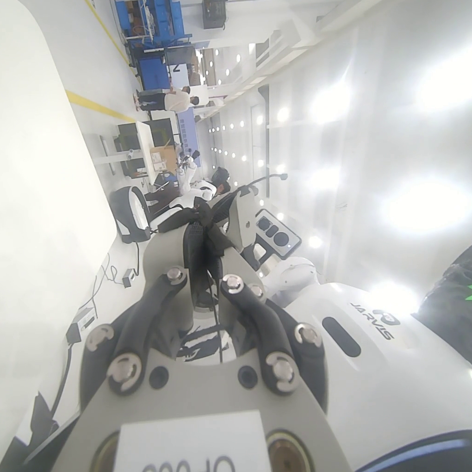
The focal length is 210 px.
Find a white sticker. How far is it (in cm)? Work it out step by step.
Pixel: (190, 443)
Opposite edges: (117, 443), (265, 443)
Size in pixels = 265 - 117 = 148 px
Physical size ≈ 3.8 cm
Depth = focal length * physical size / size in pixels = 210 * 3.8 / 148 = 5.4 cm
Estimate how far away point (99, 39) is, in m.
3.320
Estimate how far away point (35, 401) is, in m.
0.653
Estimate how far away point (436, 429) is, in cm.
23.3
